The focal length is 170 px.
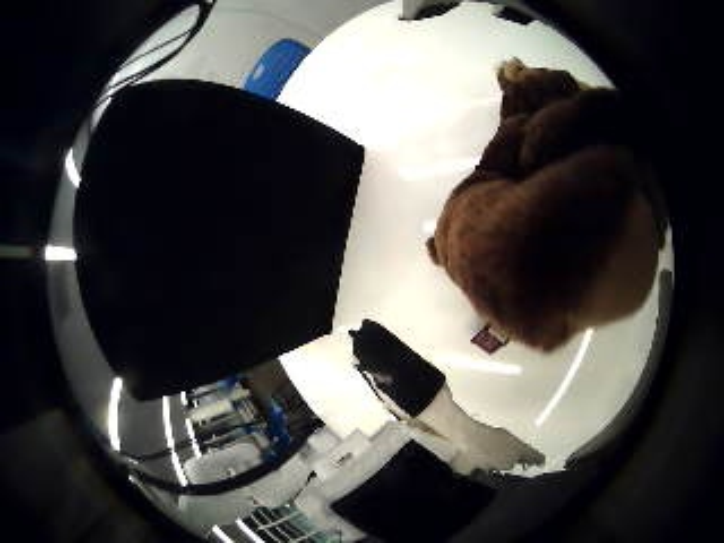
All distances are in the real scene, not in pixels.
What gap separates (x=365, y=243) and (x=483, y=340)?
0.515ft

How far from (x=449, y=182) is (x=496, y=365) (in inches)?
6.99

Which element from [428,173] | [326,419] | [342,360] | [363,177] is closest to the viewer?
[428,173]

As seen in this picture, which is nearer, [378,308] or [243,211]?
[243,211]

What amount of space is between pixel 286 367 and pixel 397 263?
0.43 meters

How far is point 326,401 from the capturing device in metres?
0.30

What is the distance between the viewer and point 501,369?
0.11 meters

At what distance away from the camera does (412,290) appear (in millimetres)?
169

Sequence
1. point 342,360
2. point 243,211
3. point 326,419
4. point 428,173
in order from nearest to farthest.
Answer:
point 243,211 → point 428,173 → point 342,360 → point 326,419

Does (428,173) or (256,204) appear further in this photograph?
(428,173)

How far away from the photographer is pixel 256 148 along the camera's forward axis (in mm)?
98

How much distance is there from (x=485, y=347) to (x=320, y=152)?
9.14 inches

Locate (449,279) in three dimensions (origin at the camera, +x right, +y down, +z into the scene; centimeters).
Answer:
(8.1, 1.1, 14.4)

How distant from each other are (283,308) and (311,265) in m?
0.06

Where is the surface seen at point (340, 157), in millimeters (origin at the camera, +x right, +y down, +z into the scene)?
(-21, -117, 160)

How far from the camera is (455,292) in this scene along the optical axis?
14.2 cm

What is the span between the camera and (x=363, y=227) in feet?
0.65

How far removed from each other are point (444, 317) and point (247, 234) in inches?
7.47

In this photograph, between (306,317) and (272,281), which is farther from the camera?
(306,317)

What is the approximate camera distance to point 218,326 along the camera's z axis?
11.7 centimetres

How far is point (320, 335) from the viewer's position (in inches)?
9.33

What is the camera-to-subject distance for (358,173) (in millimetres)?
187

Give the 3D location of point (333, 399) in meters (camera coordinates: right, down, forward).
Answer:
(-0.052, 0.263, 0.283)
